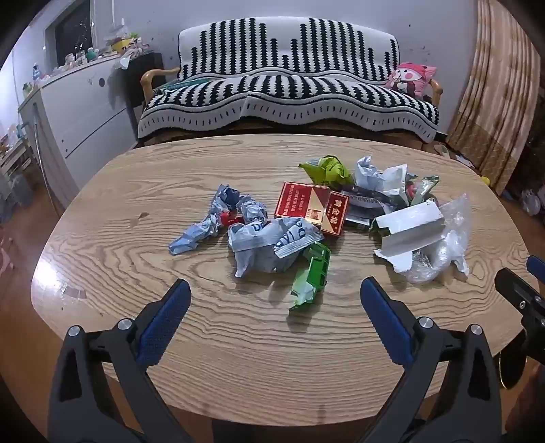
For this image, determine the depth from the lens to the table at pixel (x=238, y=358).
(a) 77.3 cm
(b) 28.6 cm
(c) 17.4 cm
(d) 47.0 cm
c
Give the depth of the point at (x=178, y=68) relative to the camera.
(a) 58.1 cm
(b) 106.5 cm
b
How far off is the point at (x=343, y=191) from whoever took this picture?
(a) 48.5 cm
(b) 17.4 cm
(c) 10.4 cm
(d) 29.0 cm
d
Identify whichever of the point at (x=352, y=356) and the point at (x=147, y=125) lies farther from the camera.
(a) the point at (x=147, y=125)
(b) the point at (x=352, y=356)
a
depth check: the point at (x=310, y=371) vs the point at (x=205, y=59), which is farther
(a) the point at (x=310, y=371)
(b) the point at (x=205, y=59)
b
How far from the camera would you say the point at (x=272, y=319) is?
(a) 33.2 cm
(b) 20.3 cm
b
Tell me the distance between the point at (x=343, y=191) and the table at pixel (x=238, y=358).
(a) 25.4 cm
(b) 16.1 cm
a
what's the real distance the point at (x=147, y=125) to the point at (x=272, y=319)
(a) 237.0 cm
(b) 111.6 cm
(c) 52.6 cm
b
